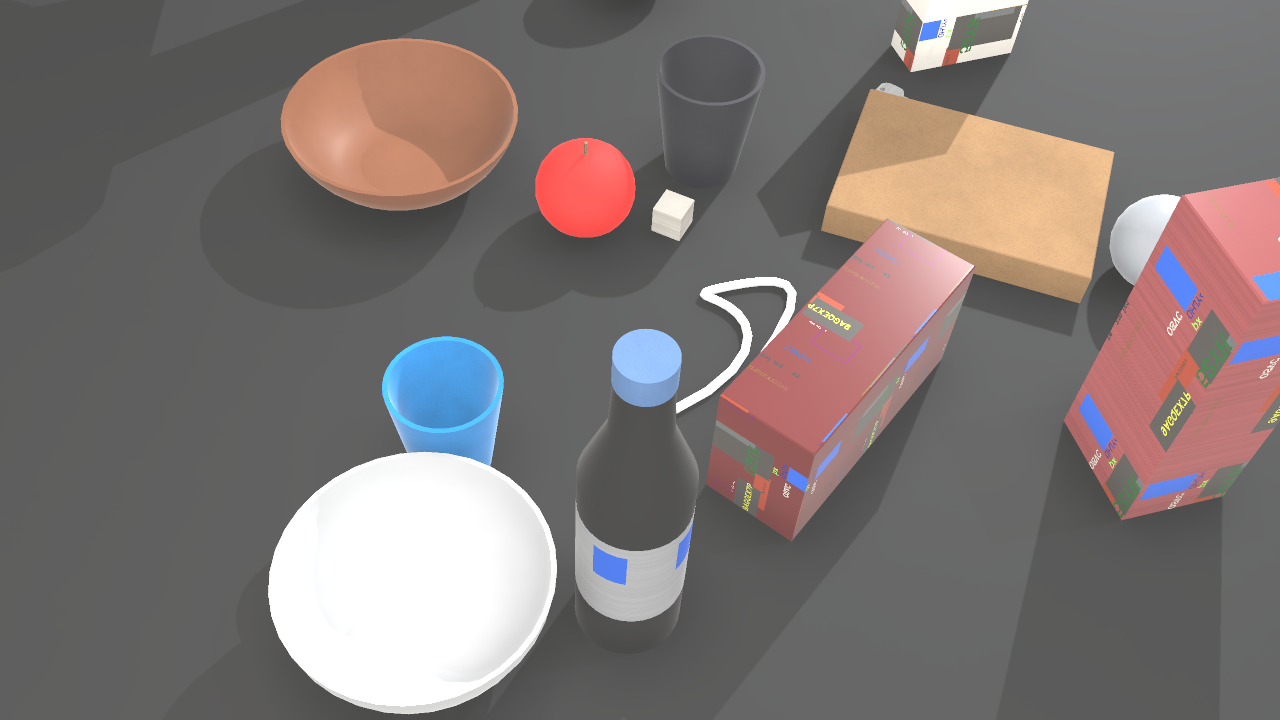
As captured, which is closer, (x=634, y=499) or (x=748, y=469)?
(x=634, y=499)

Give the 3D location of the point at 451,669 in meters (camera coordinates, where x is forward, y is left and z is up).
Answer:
(0.702, 0.103, -0.169)

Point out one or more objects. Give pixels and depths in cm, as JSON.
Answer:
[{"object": "cup", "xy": [445, 397], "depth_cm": 78.4}]

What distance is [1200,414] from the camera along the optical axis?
701mm

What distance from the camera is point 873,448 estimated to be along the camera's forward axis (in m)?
0.811

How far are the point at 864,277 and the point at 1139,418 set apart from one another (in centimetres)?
17.8

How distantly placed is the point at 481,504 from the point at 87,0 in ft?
1.994

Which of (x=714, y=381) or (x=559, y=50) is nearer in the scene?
(x=714, y=381)

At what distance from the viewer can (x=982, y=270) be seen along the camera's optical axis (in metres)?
0.901

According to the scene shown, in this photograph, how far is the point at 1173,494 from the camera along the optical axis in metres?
0.776

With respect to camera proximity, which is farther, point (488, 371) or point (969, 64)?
point (969, 64)

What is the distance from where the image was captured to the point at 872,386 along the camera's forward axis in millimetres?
724

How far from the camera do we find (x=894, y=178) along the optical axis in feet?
3.032

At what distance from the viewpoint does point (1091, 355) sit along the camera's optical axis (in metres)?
0.866

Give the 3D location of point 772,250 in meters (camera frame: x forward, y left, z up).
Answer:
(0.912, -0.094, 0.078)

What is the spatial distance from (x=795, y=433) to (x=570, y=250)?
26.9 cm

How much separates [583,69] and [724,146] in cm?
17.4

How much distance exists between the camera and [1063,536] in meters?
0.778
